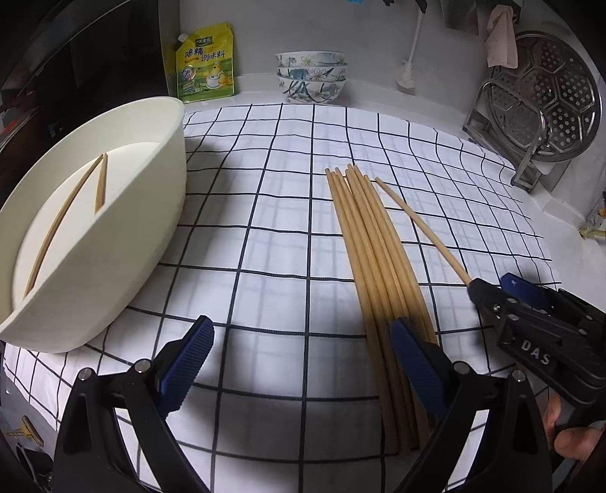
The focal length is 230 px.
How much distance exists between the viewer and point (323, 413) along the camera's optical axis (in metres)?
0.106

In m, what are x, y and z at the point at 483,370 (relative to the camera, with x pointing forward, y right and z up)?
(0.118, 0.136, -0.087)

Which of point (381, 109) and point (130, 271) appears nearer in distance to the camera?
point (130, 271)

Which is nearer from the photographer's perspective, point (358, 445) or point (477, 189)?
point (358, 445)

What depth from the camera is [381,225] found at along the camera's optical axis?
0.185 meters

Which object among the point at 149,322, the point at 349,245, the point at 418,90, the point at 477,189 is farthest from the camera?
the point at 418,90

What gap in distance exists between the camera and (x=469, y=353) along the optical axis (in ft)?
0.416

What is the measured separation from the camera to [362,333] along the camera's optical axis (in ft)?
0.447

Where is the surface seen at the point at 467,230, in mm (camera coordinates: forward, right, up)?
(199, 175, 26)

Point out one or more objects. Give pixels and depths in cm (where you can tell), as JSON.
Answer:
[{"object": "cream oval holder", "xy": [95, 243]}, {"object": "metal steamer rack", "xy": [545, 99]}, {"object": "yellow seasoning pouch", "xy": [205, 65]}, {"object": "checked cloth", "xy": [265, 212], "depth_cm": 18.7}]

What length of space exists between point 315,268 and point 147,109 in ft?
0.848

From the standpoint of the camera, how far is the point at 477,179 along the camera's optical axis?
0.874ft

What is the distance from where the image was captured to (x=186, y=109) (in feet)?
1.144

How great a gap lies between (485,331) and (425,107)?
0.491 m

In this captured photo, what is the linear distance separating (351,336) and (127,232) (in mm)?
142

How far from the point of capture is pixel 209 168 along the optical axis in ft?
0.722

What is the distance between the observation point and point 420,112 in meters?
0.405

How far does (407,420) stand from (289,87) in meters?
0.420
